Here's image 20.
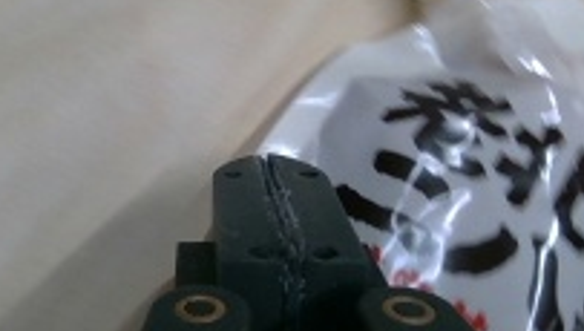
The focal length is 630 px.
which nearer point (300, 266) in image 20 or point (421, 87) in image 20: point (300, 266) in image 20
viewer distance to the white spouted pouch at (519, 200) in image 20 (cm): 10.6
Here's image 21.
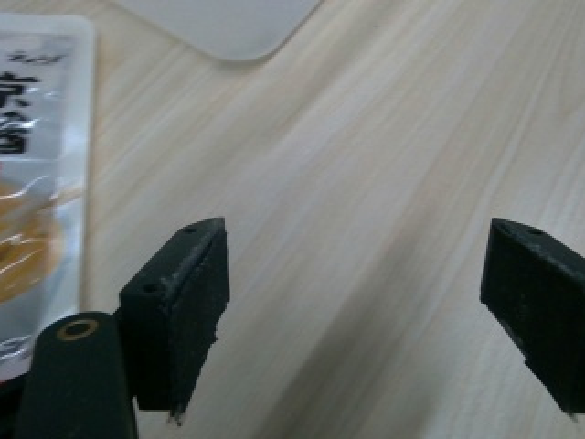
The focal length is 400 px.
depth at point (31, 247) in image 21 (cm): 12.9
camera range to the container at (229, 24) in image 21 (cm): 17.9
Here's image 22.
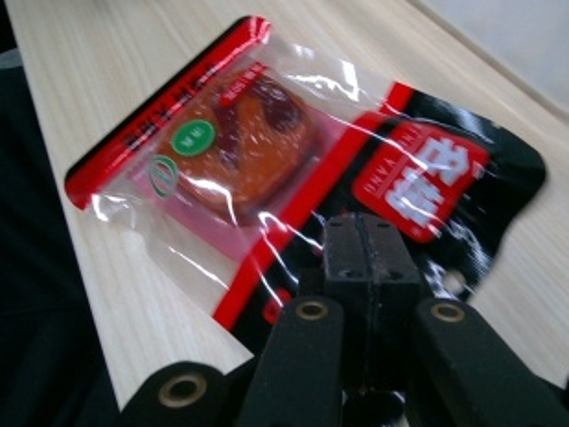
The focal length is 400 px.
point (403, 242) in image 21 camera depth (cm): 14.3
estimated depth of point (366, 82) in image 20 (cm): 12.2
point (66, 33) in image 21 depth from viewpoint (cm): 17.5
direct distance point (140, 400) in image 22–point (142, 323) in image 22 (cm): 10.2
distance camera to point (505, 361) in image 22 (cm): 5.5
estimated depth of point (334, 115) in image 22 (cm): 16.3
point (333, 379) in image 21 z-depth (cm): 12.6
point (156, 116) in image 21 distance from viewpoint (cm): 16.2
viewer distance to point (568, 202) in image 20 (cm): 11.1
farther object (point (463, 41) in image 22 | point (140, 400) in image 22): point (463, 41) in image 22
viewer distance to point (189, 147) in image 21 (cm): 15.7
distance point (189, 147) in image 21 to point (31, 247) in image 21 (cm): 6.2
